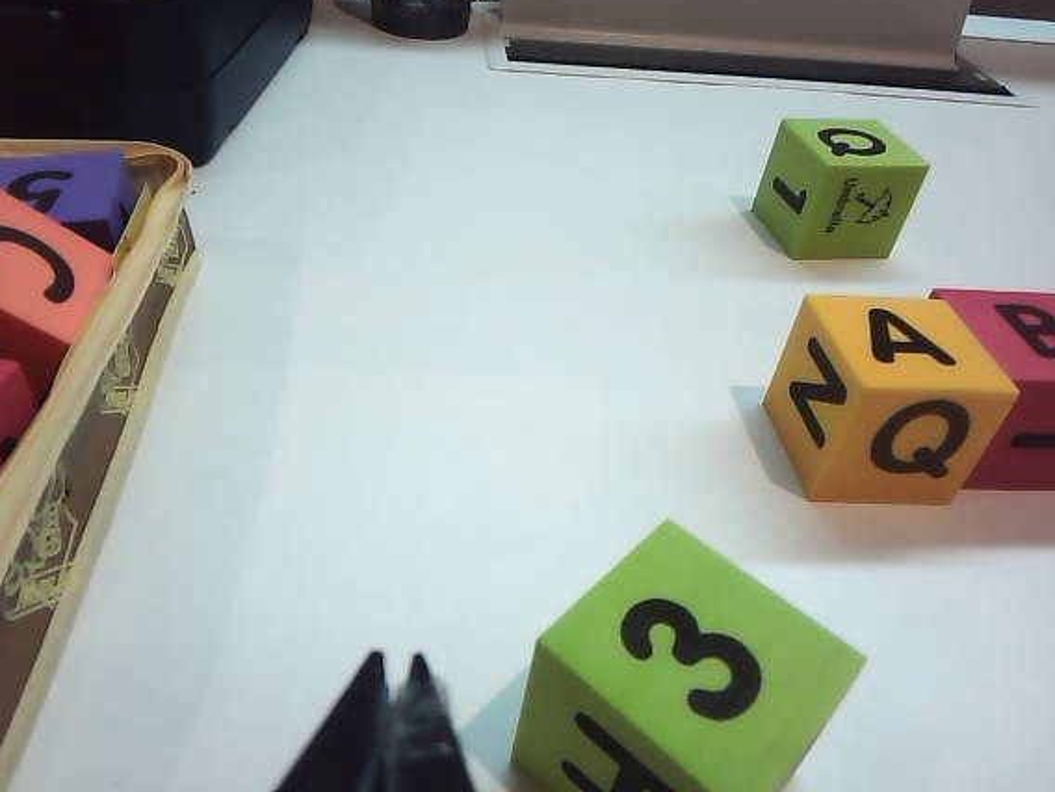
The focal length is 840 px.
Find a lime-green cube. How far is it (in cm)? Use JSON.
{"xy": [680, 679], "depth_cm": 17.1}
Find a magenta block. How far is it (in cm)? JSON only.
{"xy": [1011, 322], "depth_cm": 28.7}
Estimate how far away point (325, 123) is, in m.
0.488
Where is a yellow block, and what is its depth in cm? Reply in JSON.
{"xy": [888, 400], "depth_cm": 25.6}
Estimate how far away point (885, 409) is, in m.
0.259
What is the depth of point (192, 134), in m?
0.420
